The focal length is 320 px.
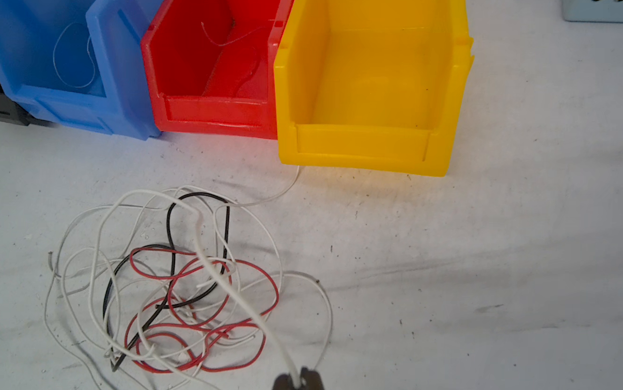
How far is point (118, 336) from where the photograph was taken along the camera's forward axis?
22.9 centimetres

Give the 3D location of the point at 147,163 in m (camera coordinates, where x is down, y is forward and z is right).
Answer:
(-0.029, 0.304, -0.162)

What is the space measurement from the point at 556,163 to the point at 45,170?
1.533 feet

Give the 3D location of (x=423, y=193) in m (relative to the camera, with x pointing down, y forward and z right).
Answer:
(-0.001, 0.245, 0.085)

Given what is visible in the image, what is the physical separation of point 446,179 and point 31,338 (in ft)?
1.143

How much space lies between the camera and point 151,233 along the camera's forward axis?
0.266 metres

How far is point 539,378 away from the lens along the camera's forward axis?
0.596 feet

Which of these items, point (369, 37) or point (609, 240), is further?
point (369, 37)

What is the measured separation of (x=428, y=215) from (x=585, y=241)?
0.316ft

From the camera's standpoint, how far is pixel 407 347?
0.198m

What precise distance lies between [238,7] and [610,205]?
1.228 ft

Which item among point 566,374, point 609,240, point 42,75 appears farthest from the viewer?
point 42,75

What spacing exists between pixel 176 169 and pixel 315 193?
5.41 inches

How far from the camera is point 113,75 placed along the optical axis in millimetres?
243

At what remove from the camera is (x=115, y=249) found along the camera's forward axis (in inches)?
10.40

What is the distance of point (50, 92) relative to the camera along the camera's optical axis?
0.287 metres

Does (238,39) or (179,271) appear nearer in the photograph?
(179,271)

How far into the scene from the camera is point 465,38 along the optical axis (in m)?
0.201

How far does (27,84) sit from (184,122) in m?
0.179

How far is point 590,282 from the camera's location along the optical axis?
0.201m

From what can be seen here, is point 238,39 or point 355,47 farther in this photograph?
point 238,39

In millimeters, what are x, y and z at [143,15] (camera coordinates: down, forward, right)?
(-137, 259, -139)

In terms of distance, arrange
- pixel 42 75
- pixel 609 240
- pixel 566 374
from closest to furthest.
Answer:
1. pixel 566 374
2. pixel 609 240
3. pixel 42 75
